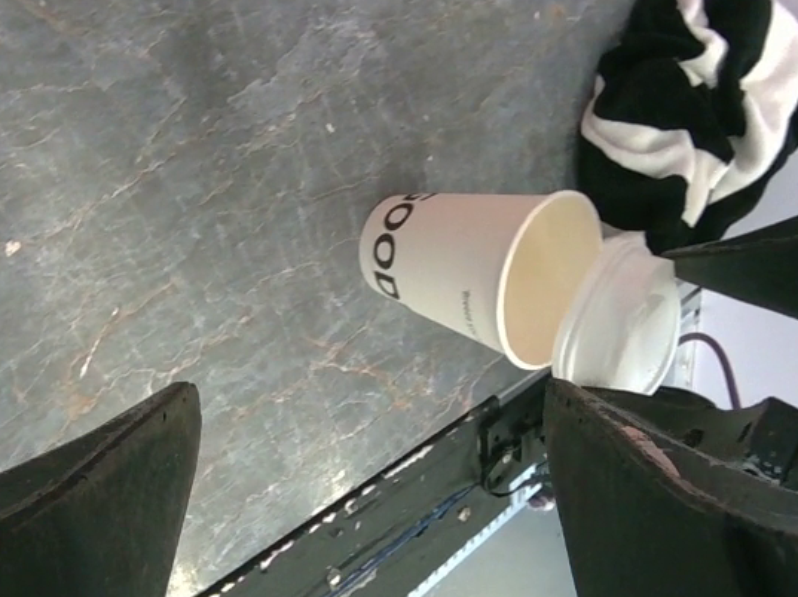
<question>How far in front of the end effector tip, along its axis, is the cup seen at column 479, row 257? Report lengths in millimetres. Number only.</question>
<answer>125</answer>
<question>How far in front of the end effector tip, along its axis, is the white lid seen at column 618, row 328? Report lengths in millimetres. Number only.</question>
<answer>93</answer>
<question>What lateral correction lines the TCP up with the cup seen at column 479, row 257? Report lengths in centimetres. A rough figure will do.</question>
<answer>5 right</answer>
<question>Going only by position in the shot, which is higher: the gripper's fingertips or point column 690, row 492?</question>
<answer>the gripper's fingertips</answer>
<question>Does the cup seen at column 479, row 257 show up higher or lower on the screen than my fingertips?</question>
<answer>higher</answer>
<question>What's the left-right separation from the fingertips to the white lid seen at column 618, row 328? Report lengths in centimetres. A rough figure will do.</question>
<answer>11 right</answer>
